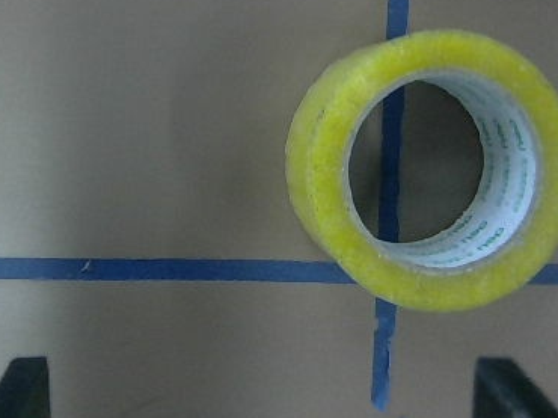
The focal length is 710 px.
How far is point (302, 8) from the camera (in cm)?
29.9
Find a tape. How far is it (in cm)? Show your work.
Position in the image: (321, 171)
Opposite edges: (395, 40), (473, 306)
Apparent size = √((473 - 395)² + (306 - 40)²) = 277 px
Real size ≈ 11.1 cm
Depth = focal length × real size / apparent size = 710 × 11.1 / 277 = 28.5 cm
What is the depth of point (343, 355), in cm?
31.6
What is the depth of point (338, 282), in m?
0.32
